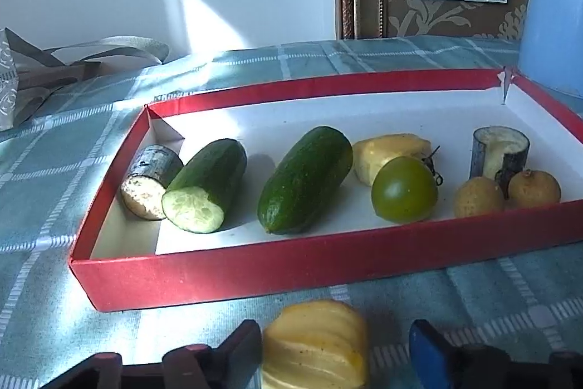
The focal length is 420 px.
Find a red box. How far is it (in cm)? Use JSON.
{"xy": [118, 262], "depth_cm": 15.5}
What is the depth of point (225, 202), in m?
0.21
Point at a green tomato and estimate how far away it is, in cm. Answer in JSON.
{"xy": [405, 191], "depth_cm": 20.2}
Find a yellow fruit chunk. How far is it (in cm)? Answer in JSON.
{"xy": [316, 342], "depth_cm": 13.9}
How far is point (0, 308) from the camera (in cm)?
17.1
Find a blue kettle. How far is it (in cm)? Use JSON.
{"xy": [582, 45], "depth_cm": 37.2}
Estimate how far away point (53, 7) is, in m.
0.53
